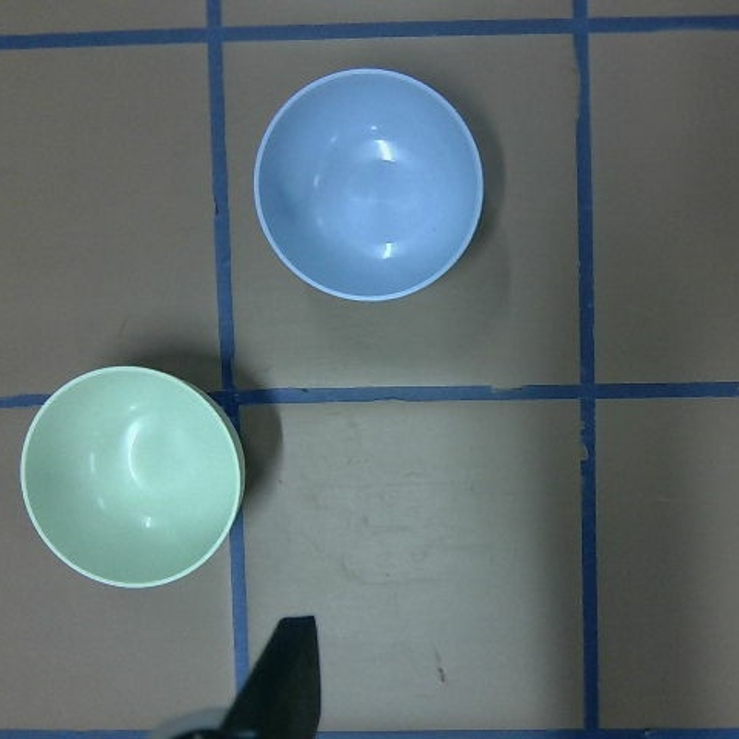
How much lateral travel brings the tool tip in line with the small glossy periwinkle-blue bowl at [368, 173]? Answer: From here, 8.5 cm left.
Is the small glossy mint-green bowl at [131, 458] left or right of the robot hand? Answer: Left.
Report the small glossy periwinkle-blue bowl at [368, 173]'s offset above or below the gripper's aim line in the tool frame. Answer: Moving 15.1 cm up aligns it.
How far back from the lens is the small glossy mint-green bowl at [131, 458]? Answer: The camera is 48.1 cm from the small glossy mint-green bowl at [131, 458].
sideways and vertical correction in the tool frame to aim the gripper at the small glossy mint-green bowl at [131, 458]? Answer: The in-plane displacement from the gripper axis to the small glossy mint-green bowl at [131, 458] amounts to 24.8 cm left and 3.7 cm down.
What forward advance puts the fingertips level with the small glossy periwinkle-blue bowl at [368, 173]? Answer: Approx. 32.0 cm.
